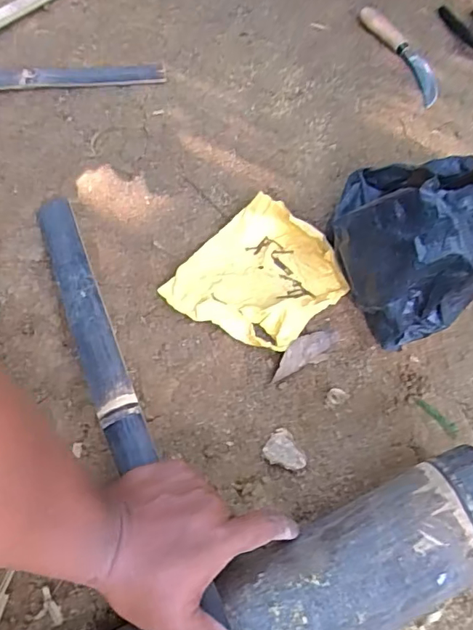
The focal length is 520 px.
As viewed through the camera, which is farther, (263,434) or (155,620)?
(263,434)

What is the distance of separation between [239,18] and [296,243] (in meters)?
0.426

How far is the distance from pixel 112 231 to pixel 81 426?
0.226 metres

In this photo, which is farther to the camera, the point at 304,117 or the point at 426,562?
the point at 304,117

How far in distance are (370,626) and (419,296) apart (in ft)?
0.926

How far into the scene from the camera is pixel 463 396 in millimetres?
515

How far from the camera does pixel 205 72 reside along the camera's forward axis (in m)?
0.744

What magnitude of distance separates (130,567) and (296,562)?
0.393ft

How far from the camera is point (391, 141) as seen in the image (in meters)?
0.667

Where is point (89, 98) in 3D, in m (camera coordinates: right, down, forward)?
(-0.198, -0.293, 0.693)

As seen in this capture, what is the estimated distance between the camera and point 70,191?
0.622m

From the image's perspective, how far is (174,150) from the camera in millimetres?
655

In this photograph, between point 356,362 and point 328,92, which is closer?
point 356,362

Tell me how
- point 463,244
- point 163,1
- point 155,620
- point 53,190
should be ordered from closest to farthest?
point 155,620 < point 463,244 < point 53,190 < point 163,1

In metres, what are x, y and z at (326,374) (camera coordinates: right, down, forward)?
(0.093, 0.061, 0.532)

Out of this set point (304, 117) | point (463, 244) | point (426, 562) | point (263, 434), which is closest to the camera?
point (426, 562)

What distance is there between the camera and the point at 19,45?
741mm

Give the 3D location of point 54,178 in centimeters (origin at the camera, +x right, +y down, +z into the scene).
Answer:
(-22.5, -16.9, 63.4)

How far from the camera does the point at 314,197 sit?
0.625 m

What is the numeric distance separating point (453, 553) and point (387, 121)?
0.533m

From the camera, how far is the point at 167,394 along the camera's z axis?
0.506 meters

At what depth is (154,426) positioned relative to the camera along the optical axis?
495mm

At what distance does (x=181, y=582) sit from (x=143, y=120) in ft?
1.821
